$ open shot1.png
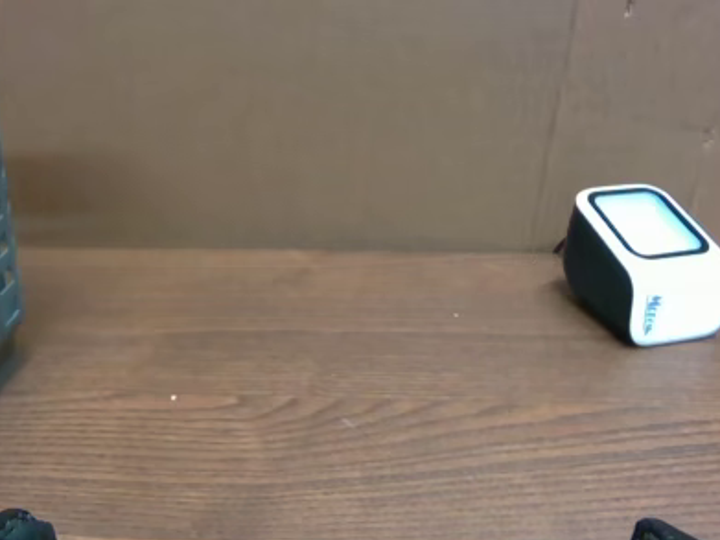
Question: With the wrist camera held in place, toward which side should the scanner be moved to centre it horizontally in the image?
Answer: Left

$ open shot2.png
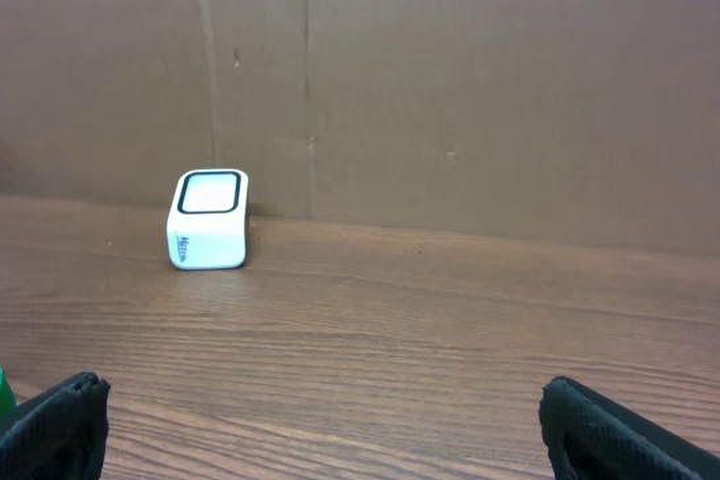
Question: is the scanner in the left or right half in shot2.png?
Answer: Left

